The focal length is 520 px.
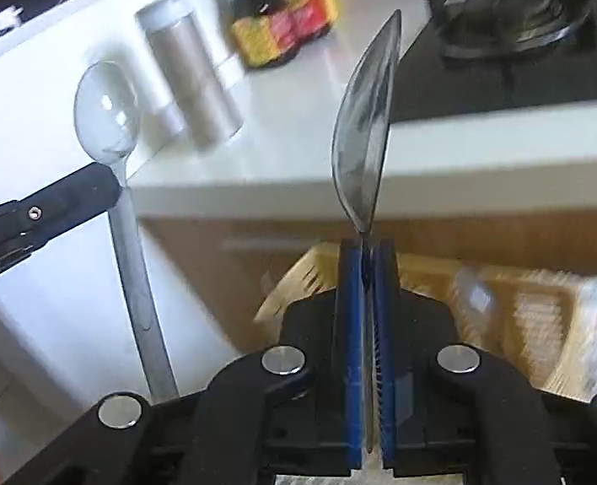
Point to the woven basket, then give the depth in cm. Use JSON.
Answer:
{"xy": [529, 310], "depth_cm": 25.6}

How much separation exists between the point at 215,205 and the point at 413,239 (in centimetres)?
23.7

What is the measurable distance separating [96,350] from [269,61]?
54.6cm

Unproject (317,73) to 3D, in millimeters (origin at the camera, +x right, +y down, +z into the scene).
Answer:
(27, -254, 757)

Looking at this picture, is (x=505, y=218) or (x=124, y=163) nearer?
(x=505, y=218)

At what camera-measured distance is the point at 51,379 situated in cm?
64.4

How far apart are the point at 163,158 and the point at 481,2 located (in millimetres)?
490

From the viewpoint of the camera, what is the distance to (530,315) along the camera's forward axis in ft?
0.84

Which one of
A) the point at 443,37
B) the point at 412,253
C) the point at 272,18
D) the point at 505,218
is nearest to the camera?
the point at 505,218

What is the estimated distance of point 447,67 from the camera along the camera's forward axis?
0.59m

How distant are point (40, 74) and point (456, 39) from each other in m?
0.55

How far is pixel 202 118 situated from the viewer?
636mm

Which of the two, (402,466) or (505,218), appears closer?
(402,466)

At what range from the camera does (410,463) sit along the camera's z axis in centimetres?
7.4

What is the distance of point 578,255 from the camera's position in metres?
0.45

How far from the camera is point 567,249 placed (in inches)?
17.65

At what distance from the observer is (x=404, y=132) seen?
19.90 inches

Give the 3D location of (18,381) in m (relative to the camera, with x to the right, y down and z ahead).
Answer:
(-0.558, 0.302, 0.911)
